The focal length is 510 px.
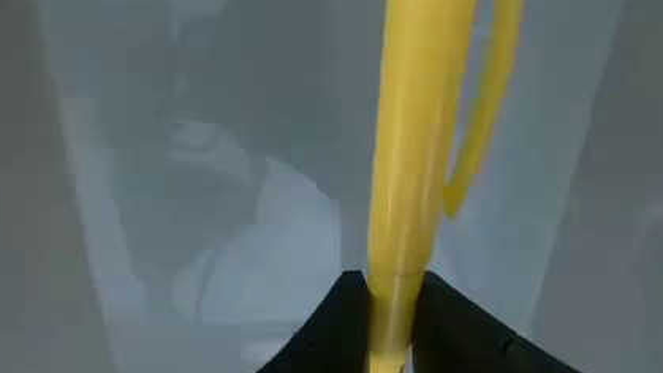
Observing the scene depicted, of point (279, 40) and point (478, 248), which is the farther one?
point (478, 248)

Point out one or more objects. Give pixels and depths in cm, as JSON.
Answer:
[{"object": "yellow marker", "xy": [424, 95], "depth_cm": 7.3}]

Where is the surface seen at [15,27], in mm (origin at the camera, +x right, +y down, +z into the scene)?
(-67, -34, 111)

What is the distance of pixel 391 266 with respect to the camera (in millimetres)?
88

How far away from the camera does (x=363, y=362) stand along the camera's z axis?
0.222 ft

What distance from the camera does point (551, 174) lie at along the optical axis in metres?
0.134

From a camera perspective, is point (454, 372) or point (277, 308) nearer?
point (454, 372)

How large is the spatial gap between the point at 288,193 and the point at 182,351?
2.42 inches

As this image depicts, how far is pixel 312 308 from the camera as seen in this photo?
5.83 inches

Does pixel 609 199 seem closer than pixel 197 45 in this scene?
No

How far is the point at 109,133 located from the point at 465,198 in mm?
90

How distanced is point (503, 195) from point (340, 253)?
4.7cm

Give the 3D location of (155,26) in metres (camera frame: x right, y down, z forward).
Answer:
(-0.037, -0.034, 0.112)

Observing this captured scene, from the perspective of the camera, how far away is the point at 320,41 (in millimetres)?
116

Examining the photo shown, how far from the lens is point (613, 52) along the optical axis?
120 mm

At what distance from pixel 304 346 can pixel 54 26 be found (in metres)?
0.088

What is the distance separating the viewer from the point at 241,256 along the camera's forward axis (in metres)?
0.138

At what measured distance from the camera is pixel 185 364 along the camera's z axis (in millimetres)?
154
